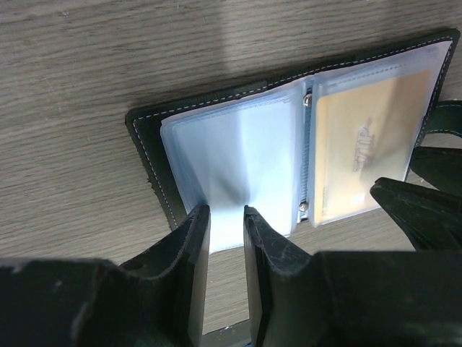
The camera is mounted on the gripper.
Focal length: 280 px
Q: A hand reaching in from which edge of the photo is less likely to knock the yellow card located at (368, 124), left or right?
A: left
Q: With col = int(2 * x / width), which index would the yellow card located at (368, 124) get, column 0 or column 1?
A: column 1
